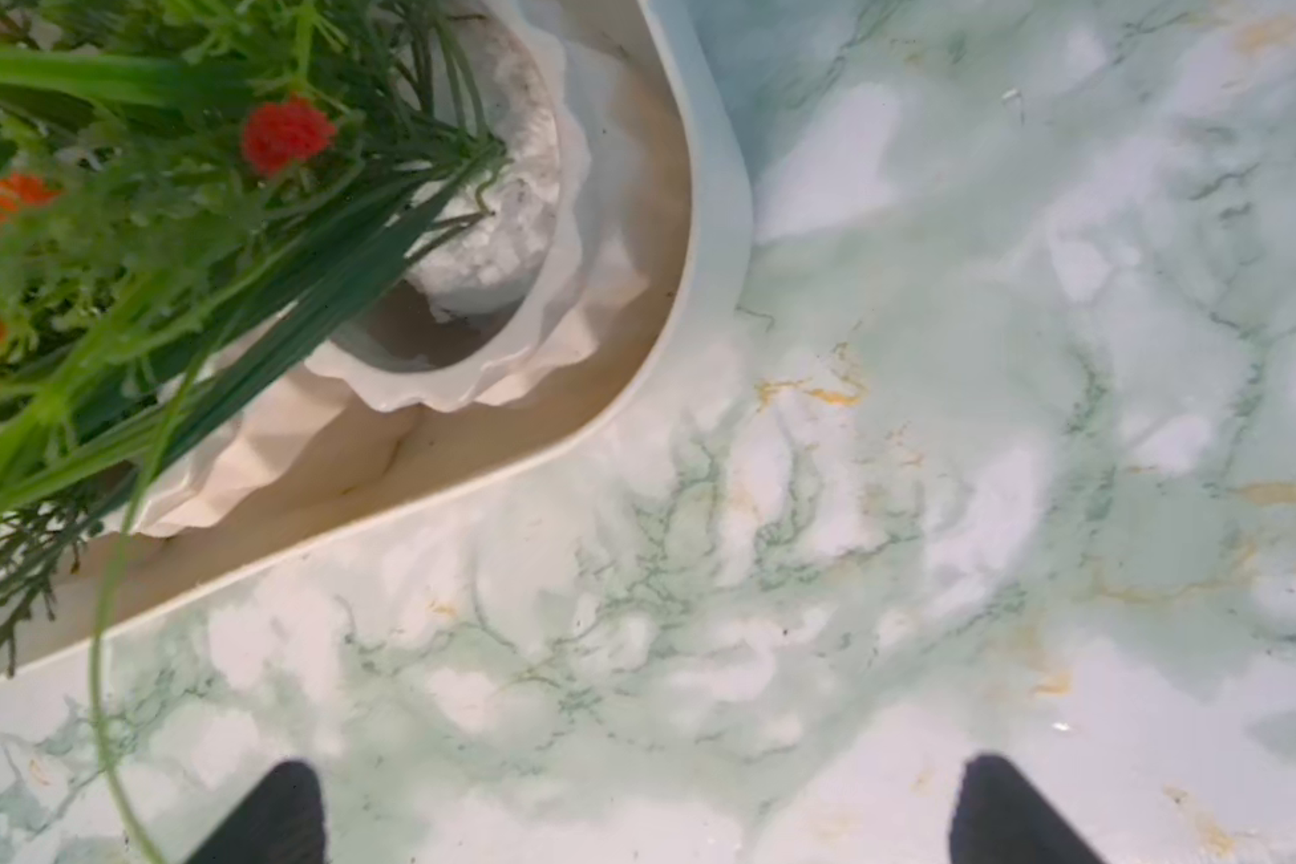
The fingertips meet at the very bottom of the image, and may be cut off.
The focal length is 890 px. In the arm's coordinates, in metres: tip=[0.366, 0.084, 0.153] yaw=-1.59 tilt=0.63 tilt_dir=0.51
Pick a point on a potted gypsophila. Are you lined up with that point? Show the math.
Potted gypsophila: at (12, 117)
Going straight down, the gripper lands at: (809, 555)
Offset right in the image ≈ -0.081 m
Offset up in the image ≈ 0.074 m
Image right, in the arm's axes = (cos(yaw), sin(yaw)) = (cos(-1.59), sin(-1.59)) = (-0.019, -1.000)
Image up, in the arm's axes = (-sin(yaw), cos(yaw)) = (1.000, -0.019)
Move = offset right × image right + offset up × image up = -0.081 × (-0.019, -1.000) + 0.074 × (1.000, -0.019) = (0.076, 0.080) m
Goal = tip + move = (0.366, 0.084) + (0.076, 0.080) = (0.442, 0.164) m
Length of the move = √(0.076² + 0.080²) = 0.110 m
Lined up (within 0.02 m)? 0.110 ≥ 0.02, so no
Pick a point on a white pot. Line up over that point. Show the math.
White pot: at (410, 356)
Going straight down, the gripper lands at: (809, 555)
Offset right in the image ≈ -0.068 m
Offset up in the image ≈ 0.046 m
Image right, in the arm's axes = (cos(yaw), sin(yaw)) = (cos(-1.59), sin(-1.59)) = (-0.019, -1.000)
Image up, in the arm's axes = (-sin(yaw), cos(yaw)) = (1.000, -0.019)
Move = offset right × image right + offset up × image up = -0.068 × (-0.019, -1.000) + 0.046 × (1.000, -0.019) = (0.047, 0.067) m
Goal = tip + move = (0.366, 0.084) + (0.047, 0.067) = (0.413, 0.151) m
Length of the move = √(0.047² + 0.067²) = 0.082 m
Lined up before the move (within 0.02 m)? 0.082 ≥ 0.02, so no
